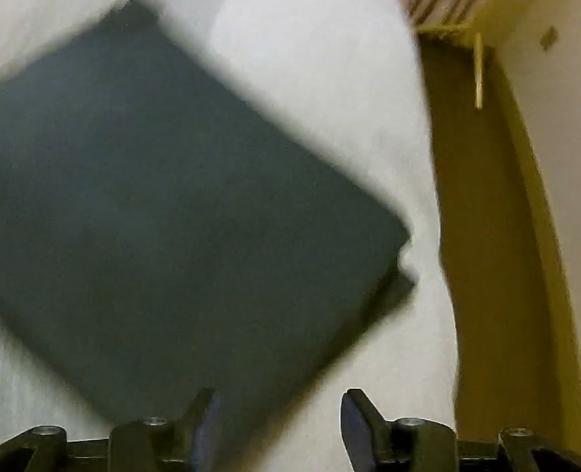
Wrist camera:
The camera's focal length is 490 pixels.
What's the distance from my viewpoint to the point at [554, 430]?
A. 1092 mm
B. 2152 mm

A

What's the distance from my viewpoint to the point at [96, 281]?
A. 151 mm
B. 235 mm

B

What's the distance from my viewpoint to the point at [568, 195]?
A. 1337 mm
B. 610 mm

A

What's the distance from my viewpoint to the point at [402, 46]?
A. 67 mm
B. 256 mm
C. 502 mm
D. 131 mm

C

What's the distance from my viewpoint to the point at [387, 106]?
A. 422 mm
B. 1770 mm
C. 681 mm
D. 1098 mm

A

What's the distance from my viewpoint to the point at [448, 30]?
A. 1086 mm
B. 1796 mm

B

